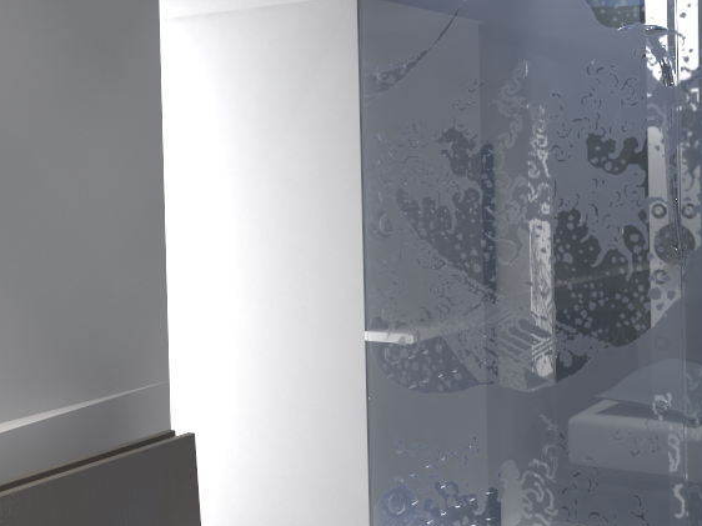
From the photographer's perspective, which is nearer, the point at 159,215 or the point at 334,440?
the point at 159,215

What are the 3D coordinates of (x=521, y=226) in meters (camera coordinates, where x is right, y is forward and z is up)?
(0.51, 3.31, 0.11)

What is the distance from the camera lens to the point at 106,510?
2.35 m

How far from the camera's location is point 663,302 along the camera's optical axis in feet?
10.2

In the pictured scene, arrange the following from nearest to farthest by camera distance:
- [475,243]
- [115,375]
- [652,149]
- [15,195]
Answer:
1. [15,195]
2. [115,375]
3. [652,149]
4. [475,243]

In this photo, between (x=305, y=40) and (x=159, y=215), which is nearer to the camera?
(x=159, y=215)

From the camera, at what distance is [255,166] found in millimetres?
3838

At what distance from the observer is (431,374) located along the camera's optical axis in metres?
3.51

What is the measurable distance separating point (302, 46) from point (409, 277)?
0.86m

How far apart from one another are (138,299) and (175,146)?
1.39 m

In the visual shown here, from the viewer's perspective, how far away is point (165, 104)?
13.2ft

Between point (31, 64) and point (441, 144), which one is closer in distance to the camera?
point (31, 64)

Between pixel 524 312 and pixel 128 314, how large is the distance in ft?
4.03

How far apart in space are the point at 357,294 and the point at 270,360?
439 mm

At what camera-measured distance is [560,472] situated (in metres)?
3.31

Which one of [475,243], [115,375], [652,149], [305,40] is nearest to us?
[115,375]

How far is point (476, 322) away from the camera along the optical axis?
341 cm

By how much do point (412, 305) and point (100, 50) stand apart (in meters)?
1.38

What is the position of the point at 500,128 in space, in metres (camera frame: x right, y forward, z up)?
(0.45, 3.32, 0.41)

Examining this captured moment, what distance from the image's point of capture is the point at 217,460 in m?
4.03

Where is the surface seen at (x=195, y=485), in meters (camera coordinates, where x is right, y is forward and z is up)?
(-0.36, 2.59, -0.51)

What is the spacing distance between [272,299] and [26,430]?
5.09 ft

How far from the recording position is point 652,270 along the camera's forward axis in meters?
3.11
